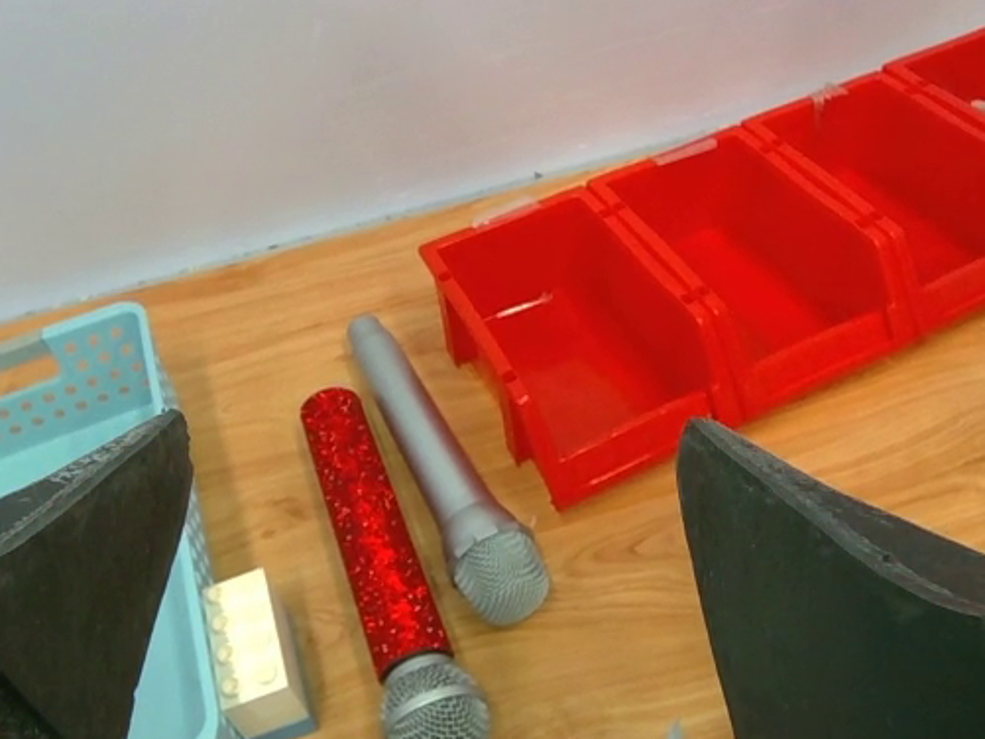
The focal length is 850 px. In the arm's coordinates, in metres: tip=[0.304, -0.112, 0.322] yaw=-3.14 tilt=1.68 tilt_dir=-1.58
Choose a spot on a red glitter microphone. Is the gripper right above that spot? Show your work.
Red glitter microphone: at (435, 712)
Where the gripper would land: below the image
Error right in the image ≈ -0.039 m
Error up in the image ≈ 0.055 m
Image right, in the arm's axes = (cos(yaw), sin(yaw)) = (cos(-3.14), sin(-3.14)) = (-1.000, -0.002)
Image up, in the arm's axes = (-sin(yaw), cos(yaw)) = (0.002, -1.000)
Move = error right × image right + error up × image up = -0.039 × (-1.000, -0.002) + 0.055 × (0.002, -1.000) = (0.039, -0.055) m
Target = tip + move = (0.304, -0.112) + (0.039, -0.055) = (0.343, -0.167) m
Distance to move = √(0.039² + (-0.055)²) = 0.067 m
Lined up (within 0.02 m)? 0.067 ≥ 0.02, so no
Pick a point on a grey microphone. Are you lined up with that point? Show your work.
Grey microphone: at (492, 553)
Where the gripper would land: below the image
Error right in the image ≈ -0.011 m
Error up in the image ≈ 0.133 m
Image right, in the arm's axes = (cos(yaw), sin(yaw)) = (cos(-3.14), sin(-3.14)) = (-1.000, -0.002)
Image up, in the arm's axes = (-sin(yaw), cos(yaw)) = (0.002, -1.000)
Move = error right × image right + error up × image up = -0.011 × (-1.000, -0.002) + 0.133 × (0.002, -1.000) = (0.011, -0.133) m
Target = tip + move = (0.304, -0.112) + (0.011, -0.133) = (0.315, -0.245) m
Distance to move = √(0.011² + (-0.133)²) = 0.133 m
Lined up (within 0.02 m)? 0.133 ≥ 0.02, so no
